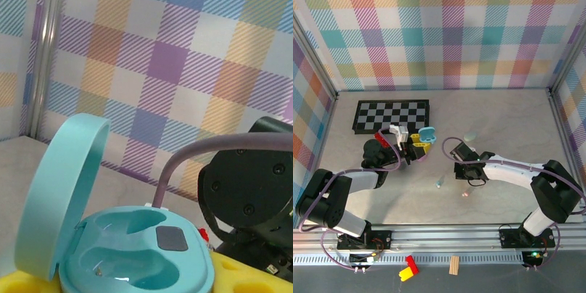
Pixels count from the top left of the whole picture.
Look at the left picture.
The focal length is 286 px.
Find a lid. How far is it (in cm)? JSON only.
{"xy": [63, 193], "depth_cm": 5.7}
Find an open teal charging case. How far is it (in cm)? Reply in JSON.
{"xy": [135, 261], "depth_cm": 7.5}
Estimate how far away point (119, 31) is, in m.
0.73
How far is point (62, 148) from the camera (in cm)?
6.2
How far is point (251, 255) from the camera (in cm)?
21.6
